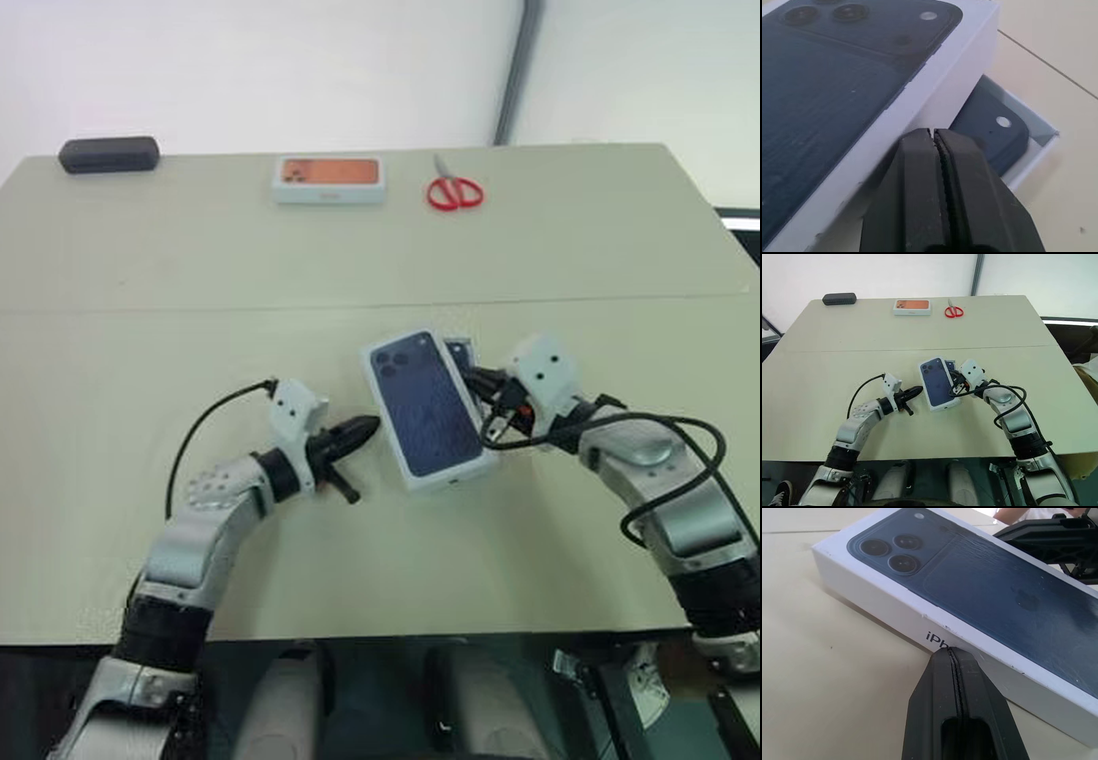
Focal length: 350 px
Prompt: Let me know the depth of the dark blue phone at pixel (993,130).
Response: Approximately 153 millimetres.

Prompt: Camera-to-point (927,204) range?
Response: Approximately 64 millimetres.

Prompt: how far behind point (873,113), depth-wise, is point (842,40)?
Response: Approximately 30 millimetres.

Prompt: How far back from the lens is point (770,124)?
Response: Approximately 94 millimetres.

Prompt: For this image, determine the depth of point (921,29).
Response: Approximately 129 millimetres.

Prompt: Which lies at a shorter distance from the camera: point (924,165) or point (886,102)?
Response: Point (924,165).

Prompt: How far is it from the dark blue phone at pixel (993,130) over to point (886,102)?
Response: Approximately 68 millimetres.

